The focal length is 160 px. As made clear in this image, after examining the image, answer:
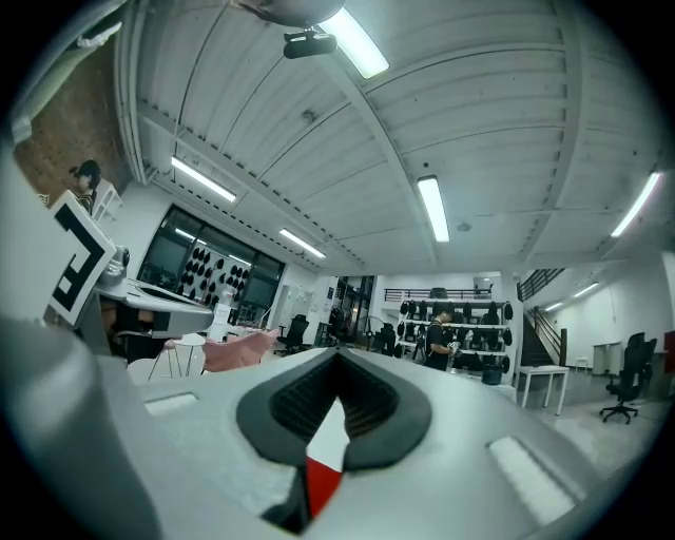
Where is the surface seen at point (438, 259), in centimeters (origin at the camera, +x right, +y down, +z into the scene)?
(231.6, -24.2, 328.7)

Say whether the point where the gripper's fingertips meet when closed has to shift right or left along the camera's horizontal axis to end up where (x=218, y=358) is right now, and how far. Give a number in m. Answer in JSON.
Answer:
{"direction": "left", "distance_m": 1.191}

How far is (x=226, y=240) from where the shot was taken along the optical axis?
3.737 metres

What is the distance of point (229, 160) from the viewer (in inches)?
71.76

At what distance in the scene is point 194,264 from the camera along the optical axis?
10.170ft

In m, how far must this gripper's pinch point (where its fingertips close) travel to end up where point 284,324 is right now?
4.458

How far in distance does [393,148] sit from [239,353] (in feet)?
8.089

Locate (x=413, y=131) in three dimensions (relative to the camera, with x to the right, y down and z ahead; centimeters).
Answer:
(74.0, -133.6, 115.3)

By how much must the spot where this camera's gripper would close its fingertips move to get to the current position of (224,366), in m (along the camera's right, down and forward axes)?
(-1.133, 0.921, 1.171)

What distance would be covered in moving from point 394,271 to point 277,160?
3.475 m

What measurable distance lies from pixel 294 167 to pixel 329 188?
1.870 ft

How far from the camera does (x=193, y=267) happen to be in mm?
3083

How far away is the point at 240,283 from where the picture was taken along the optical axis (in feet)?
13.098

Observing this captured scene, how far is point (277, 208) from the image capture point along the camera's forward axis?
2.540 metres

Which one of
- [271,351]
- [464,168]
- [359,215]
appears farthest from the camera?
[271,351]

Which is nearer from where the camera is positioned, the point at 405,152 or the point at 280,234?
the point at 405,152

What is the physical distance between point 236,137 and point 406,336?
411.8 centimetres

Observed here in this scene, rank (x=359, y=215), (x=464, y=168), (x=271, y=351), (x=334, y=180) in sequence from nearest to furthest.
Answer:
1. (x=464, y=168)
2. (x=334, y=180)
3. (x=359, y=215)
4. (x=271, y=351)

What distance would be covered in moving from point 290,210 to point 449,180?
2467mm

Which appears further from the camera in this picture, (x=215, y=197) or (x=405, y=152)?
(x=215, y=197)

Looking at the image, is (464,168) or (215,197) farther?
(215,197)

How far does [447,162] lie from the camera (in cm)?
133.2

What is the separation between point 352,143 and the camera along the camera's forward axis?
1454 mm

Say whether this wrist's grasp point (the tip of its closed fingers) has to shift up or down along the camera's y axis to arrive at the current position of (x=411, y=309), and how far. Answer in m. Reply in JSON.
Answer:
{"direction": "down", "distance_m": 0.689}

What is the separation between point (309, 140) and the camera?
1492 mm

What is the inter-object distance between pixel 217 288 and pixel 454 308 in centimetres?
518.6

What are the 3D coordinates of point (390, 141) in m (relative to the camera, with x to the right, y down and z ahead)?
(0.491, -1.172, 1.181)
